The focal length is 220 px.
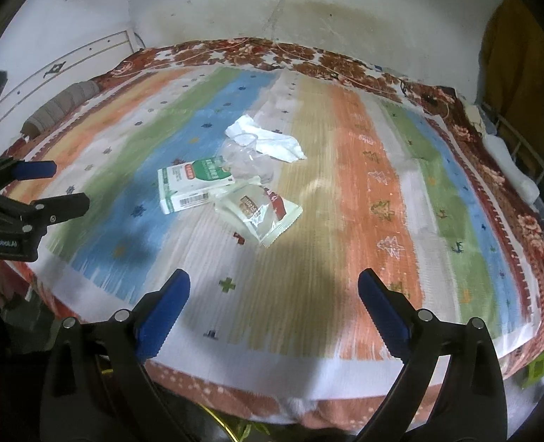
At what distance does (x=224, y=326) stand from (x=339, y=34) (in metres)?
1.181

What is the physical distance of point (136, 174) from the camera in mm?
290

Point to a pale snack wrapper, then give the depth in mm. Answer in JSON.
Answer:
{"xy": [262, 211], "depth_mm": 209}

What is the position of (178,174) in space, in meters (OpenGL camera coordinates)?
(-0.124, 0.060, -0.264)

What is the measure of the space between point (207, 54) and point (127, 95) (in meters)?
0.475

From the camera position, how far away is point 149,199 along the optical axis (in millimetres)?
262

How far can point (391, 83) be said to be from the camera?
70.4cm

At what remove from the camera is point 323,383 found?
0.147m

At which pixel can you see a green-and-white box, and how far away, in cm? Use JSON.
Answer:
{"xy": [191, 186], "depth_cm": 25.3}

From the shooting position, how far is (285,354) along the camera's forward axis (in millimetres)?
165

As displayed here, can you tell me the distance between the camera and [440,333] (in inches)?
2.06

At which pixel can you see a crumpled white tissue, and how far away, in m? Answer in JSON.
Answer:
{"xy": [269, 137], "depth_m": 0.341}

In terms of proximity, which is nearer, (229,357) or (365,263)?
(229,357)

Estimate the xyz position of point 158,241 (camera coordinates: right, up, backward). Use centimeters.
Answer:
(-13.0, -2.5, -22.4)

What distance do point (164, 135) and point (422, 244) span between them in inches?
19.15

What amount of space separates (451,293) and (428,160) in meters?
0.337

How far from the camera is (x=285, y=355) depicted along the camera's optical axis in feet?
0.540

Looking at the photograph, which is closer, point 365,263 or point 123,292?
point 123,292

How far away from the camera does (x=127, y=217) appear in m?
0.241
